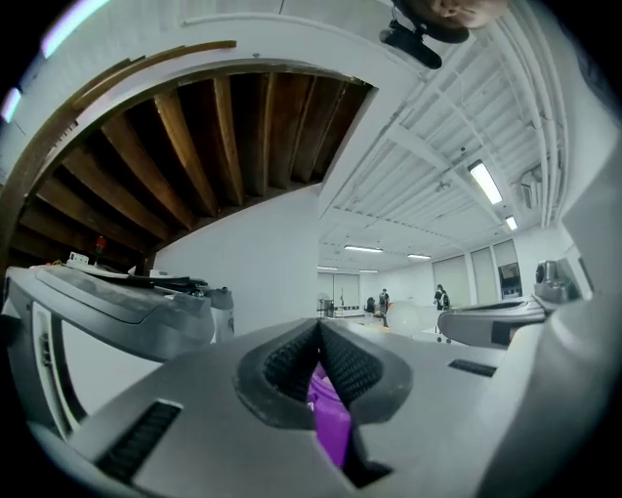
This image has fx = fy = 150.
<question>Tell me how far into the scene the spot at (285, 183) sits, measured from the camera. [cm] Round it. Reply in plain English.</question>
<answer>The range from the camera to the spot at (285, 183) is 153 cm.</answer>
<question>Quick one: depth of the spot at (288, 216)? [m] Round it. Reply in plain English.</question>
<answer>From where the picture was taken, the spot at (288, 216) is about 1.67 m away.</answer>
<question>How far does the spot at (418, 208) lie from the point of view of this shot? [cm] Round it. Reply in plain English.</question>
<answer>The camera sees the spot at (418, 208) at a depth of 228 cm.</answer>
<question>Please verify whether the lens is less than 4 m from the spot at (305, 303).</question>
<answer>Yes</answer>
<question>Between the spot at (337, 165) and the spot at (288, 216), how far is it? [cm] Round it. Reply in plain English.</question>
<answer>Taking depth into account, the spot at (288, 216) and the spot at (337, 165) are 77 cm apart.</answer>
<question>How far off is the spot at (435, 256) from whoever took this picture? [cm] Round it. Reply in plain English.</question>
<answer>In this image, the depth of the spot at (435, 256) is roughly 407 cm.</answer>
